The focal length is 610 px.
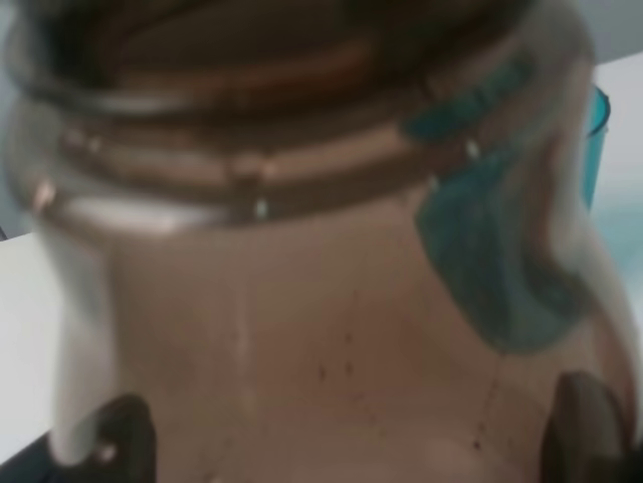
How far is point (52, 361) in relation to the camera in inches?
11.20

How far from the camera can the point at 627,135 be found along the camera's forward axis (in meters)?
0.375

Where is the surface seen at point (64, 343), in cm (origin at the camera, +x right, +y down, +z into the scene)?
(-11.9, 4.9, 28.8)

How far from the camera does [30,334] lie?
0.301 metres

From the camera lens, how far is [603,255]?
290 mm

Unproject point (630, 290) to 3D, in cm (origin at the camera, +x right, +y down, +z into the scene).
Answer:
(13.9, 2.3, 27.7)

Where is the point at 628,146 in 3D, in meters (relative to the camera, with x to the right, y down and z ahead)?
(0.183, -0.054, 0.365)

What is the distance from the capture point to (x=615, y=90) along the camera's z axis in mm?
419

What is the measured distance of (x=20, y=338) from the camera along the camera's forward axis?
0.300 m

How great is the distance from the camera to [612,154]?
36.1 centimetres

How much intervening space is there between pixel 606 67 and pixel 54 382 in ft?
1.349

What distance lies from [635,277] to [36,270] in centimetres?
30.7

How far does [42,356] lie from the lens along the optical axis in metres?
0.288

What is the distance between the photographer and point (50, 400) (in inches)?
10.47
